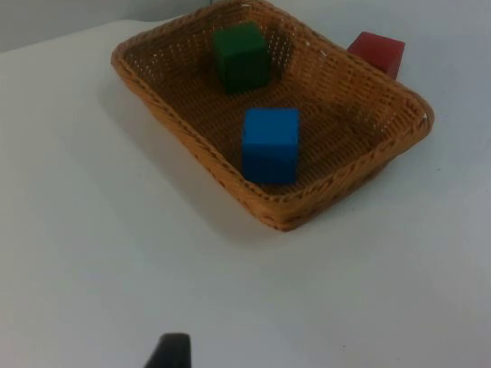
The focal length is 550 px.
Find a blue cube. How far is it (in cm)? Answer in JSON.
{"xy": [271, 138], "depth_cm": 48.3}
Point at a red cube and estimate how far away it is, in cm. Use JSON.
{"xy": [379, 50], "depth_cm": 57.6}
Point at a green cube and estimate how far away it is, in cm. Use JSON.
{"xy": [241, 55], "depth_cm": 57.3}
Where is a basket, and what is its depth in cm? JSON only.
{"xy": [361, 118], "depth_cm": 54.9}
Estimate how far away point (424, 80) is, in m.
0.619
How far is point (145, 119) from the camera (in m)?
0.609
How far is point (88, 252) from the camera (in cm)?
49.6
